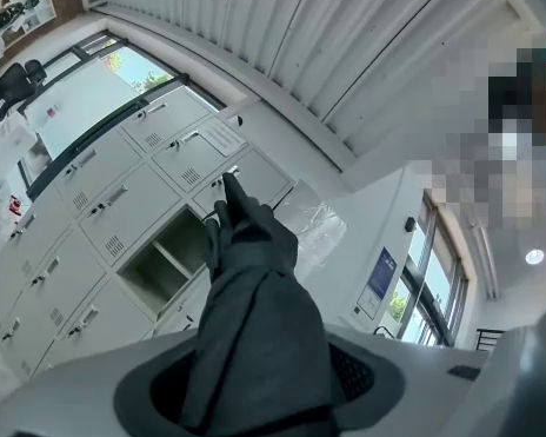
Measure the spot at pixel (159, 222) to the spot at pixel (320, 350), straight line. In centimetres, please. About 75.9cm
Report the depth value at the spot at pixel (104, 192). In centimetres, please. About 58.4cm
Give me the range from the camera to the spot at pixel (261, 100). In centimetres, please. About 168.2cm
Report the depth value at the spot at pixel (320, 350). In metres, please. About 0.067m
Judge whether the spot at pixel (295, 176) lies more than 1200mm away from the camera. Yep
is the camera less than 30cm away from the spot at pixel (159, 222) Nope
